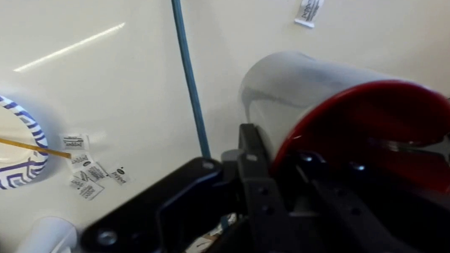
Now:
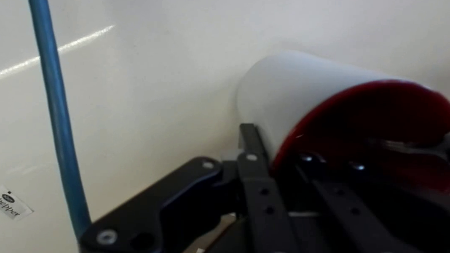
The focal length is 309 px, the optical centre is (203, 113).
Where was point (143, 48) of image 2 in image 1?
[216, 78]
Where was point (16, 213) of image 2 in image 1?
[124, 181]
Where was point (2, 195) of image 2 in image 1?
[117, 170]
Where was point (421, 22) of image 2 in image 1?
[378, 60]
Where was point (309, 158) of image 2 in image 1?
on the gripper
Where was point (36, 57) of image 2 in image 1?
[152, 85]
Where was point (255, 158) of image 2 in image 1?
on the gripper
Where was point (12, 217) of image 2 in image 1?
[120, 183]
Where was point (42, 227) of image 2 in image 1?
[139, 190]
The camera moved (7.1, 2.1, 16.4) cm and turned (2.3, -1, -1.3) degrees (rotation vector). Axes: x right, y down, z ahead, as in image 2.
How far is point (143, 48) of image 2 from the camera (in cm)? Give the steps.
Same point in image 1: (216, 78)
Lens distortion: small
Without the rotation = (216, 78) rotated by (-2.3, 1, 1.3) degrees = (222, 91)
Disparity in x = 222 - 143 = 79 px
Pixels from centre = 222 - 203 = 19 px
Depth = (focal length × move right - pixels from centre × move ahead) / disparity = (309 × 7.1 - 19 × 16.4) / 79 = (2193.9 - 311.6) / 79 = 1882.3 / 79 = 23.8 cm
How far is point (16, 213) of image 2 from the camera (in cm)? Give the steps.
Same point in image 1: (124, 181)
Lens distortion: small
Without the rotation = (124, 181) rotated by (-2.3, 1, 1.3) degrees = (127, 192)
Disparity in x = 127 - 16 = 111 px
Pixels from centre = 127 - 203 = -76 px
Depth = (focal length × move right - pixels from centre × move ahead) / disparity = (309 × 7.1 - (-76) × 16.4) / 111 = (2193.9 - (-1246.4)) / 111 = 3440.3 / 111 = 31.0 cm
